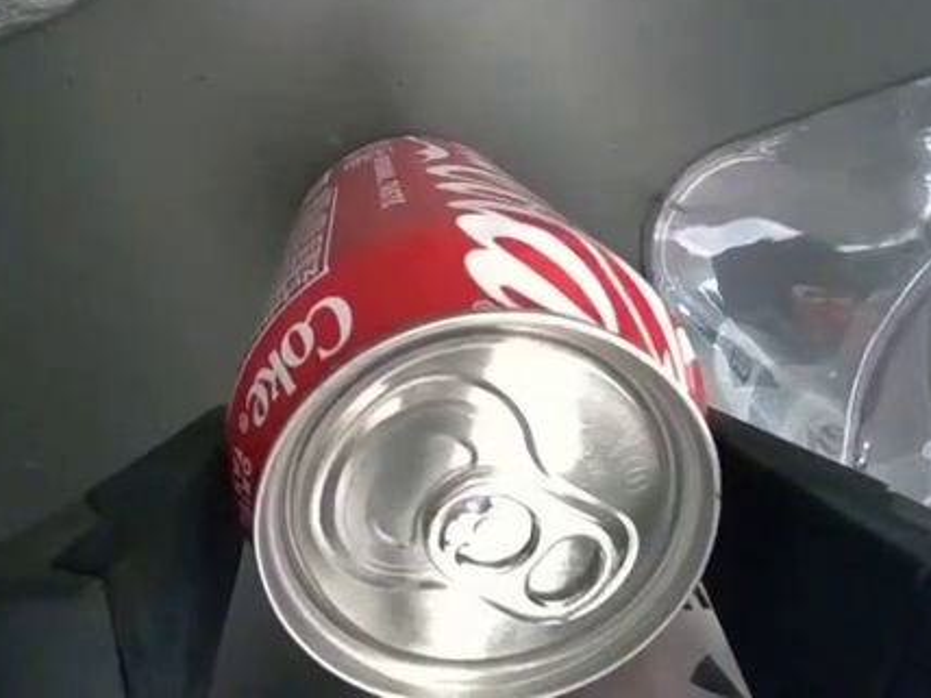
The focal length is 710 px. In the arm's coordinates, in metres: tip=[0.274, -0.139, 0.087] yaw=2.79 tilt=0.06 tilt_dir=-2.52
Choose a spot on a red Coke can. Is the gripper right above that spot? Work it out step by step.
Red Coke can: at (447, 307)
Spot straight below the gripper: (461, 428)
Error right in the picture ≈ -0.007 m
Error up in the picture ≈ 0.030 m
Picture right, in the arm's axes = (cos(yaw), sin(yaw)) = (cos(2.79), sin(2.79)) = (-0.939, 0.344)
Picture up, in the arm's axes = (-sin(yaw), cos(yaw)) = (-0.344, -0.939)
Move = error right · picture right + error up · picture up = -0.007 · (-0.939, 0.344) + 0.030 · (-0.344, -0.939) = (-0.004, -0.031) m
New position = tip + move = (0.274, -0.139) + (-0.004, -0.031) = (0.270, -0.170) m
Length of the move = √((-0.004)² + (-0.031)²) = 0.031 m
Lined up (within 0.02 m)? 0.031 ≥ 0.02, so no
